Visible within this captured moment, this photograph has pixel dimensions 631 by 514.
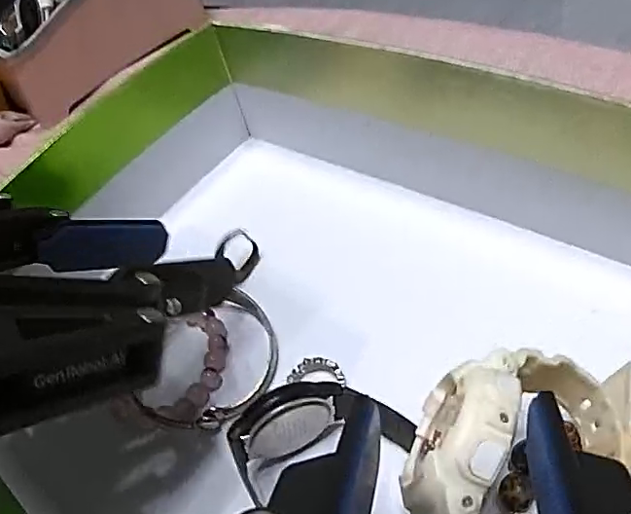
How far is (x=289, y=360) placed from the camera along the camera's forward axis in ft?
0.73

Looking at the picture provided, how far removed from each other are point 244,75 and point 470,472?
0.23m

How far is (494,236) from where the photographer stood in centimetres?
23.7

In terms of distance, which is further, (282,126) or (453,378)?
(282,126)

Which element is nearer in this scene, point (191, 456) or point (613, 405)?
point (613, 405)

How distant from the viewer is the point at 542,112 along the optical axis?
0.617ft

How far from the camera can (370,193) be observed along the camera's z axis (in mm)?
272

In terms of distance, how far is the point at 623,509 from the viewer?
0.247 feet

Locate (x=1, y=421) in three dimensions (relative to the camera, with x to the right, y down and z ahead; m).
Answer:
(-0.073, 0.036, 0.119)

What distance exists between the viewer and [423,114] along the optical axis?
22.8 centimetres

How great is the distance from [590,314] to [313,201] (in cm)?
13.6

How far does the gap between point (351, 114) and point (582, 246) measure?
0.371 ft

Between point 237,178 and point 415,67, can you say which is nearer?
point 415,67

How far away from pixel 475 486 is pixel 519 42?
0.957ft

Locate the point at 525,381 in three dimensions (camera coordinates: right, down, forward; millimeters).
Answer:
(54, 33, 148)

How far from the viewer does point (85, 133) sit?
248 millimetres

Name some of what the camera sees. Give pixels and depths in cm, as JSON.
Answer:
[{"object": "cream watch", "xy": [468, 462], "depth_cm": 12.4}, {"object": "black watch", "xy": [289, 425], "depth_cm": 17.8}]

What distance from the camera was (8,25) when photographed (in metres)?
0.40
